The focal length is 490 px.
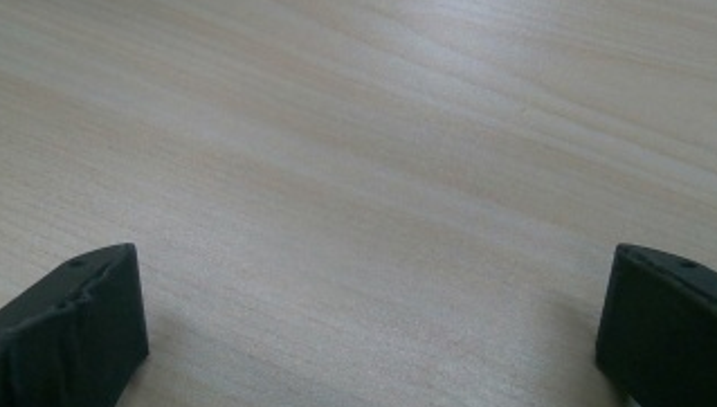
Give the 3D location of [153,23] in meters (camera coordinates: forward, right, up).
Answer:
(0.145, -0.062, 0.054)

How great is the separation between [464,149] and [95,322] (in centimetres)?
9.4

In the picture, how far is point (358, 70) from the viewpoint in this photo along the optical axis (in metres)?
0.140

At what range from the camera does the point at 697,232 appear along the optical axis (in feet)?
0.393

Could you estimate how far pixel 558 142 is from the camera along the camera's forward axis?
0.429ft

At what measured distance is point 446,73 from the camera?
5.54 inches

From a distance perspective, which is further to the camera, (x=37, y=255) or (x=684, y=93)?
(x=684, y=93)

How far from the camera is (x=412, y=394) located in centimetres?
9.7

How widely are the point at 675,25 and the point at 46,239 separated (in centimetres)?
18.4

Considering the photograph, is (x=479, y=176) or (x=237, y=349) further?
(x=479, y=176)

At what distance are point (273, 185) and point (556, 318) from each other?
7.1 centimetres

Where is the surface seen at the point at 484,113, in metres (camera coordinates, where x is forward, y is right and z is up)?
(0.134, 0.033, 0.024)

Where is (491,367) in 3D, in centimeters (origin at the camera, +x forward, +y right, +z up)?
(10.1, 2.7, -3.4)

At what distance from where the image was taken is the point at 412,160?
0.412 ft

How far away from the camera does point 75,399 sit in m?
0.062

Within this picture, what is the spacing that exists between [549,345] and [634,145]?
61 mm

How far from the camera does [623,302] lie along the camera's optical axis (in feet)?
0.268

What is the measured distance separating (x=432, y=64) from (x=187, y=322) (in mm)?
96

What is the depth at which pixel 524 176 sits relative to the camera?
0.410 ft

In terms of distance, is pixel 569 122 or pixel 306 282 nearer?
pixel 306 282

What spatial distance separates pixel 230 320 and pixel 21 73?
0.318ft
